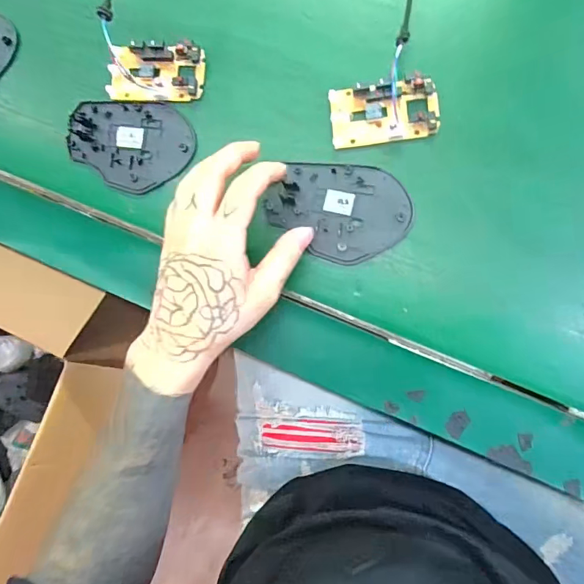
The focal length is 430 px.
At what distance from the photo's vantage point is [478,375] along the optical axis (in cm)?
31.6

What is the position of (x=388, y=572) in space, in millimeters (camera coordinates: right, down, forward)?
(66, 194, 300)

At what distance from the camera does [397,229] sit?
0.33 metres

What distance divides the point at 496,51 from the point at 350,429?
37.3cm

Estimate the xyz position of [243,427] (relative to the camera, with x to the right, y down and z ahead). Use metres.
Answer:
(-0.058, 0.163, 0.522)

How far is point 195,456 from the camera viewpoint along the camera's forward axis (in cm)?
111.0

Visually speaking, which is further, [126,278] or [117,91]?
[126,278]

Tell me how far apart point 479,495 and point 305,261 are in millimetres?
316

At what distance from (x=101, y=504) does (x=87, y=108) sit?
0.31 meters

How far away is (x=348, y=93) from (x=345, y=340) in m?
0.19

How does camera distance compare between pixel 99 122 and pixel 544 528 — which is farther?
pixel 544 528

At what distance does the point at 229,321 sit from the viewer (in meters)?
0.28

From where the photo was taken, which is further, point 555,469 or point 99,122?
point 99,122

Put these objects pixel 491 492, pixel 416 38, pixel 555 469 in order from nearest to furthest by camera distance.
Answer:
pixel 555 469, pixel 416 38, pixel 491 492

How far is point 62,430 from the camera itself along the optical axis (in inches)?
19.24

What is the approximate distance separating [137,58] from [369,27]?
7.48 inches

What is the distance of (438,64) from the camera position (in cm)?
32.9

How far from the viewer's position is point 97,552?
0.949ft

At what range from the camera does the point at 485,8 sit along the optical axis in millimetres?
327

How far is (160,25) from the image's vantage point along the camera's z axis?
1.165 ft

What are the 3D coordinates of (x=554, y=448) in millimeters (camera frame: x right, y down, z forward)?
(181, 108, 300)

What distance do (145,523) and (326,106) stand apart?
1.100 feet

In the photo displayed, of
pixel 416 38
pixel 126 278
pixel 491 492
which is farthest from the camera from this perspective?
pixel 491 492
